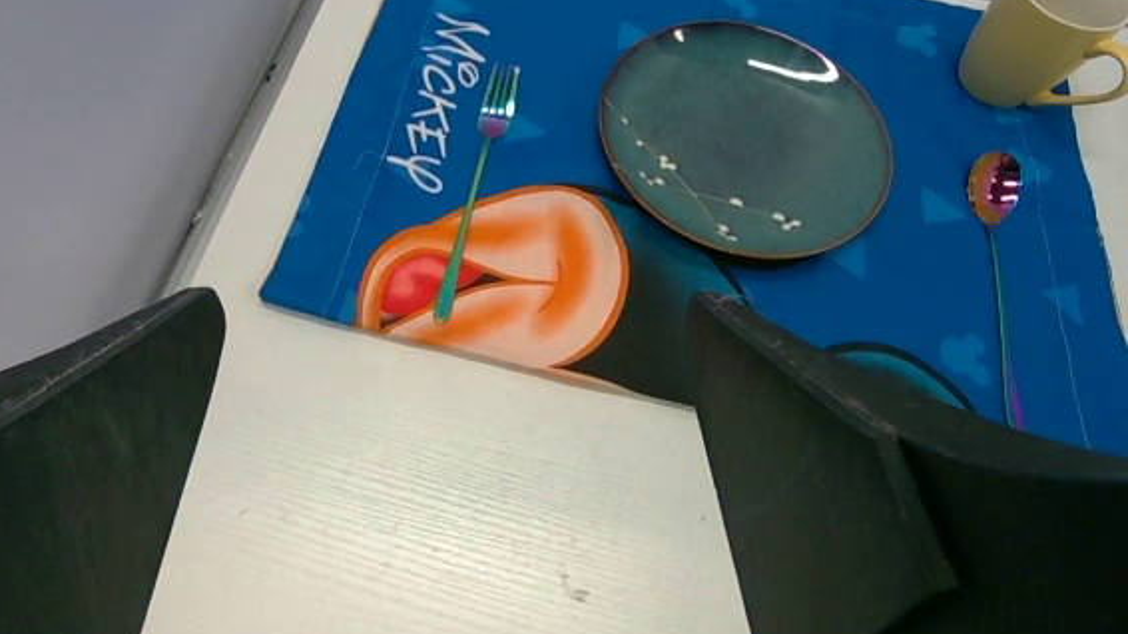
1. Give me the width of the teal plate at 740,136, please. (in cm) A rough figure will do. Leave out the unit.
21
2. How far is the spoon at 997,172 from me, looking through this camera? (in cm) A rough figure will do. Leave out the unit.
56
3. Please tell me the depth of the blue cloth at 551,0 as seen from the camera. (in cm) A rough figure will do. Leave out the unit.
66
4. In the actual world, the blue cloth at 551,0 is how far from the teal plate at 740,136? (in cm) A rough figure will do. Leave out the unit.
20
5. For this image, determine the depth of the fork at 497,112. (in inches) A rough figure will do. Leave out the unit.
23
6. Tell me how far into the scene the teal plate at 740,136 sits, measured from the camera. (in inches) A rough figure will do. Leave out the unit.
23
